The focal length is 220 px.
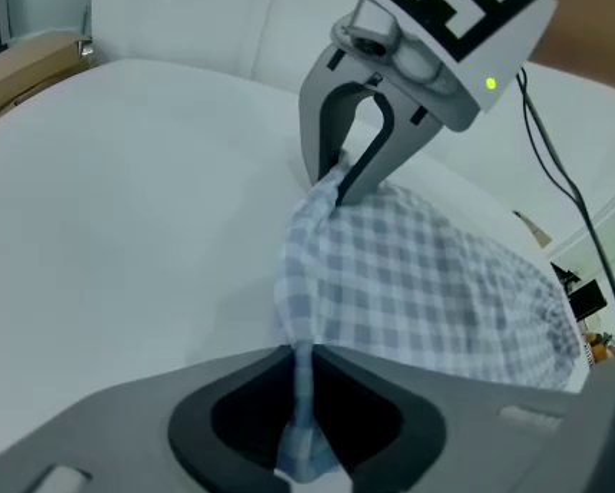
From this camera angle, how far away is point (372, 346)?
13.5 cm

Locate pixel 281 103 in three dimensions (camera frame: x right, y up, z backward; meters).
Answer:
(-0.042, 0.233, -0.312)

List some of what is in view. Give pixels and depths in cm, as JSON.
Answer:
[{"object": "pants", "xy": [422, 280], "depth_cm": 16.8}]

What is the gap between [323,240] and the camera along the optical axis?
16.2 centimetres

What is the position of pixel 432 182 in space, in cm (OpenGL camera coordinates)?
(21.8, 11.1, -33.9)

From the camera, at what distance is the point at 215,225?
0.141 metres

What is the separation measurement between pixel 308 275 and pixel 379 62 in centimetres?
14.2

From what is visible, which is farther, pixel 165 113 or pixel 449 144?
pixel 449 144

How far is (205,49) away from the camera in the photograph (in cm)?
32.0

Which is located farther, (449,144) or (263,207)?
(449,144)

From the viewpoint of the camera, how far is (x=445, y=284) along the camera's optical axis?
172 millimetres

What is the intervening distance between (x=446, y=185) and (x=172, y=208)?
0.433m

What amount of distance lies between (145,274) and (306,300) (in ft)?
0.313

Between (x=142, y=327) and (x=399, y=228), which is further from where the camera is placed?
(x=399, y=228)

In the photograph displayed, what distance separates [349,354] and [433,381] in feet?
0.135

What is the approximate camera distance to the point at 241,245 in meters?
0.138

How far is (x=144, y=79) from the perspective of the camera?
0.242 m

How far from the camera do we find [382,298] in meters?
0.152
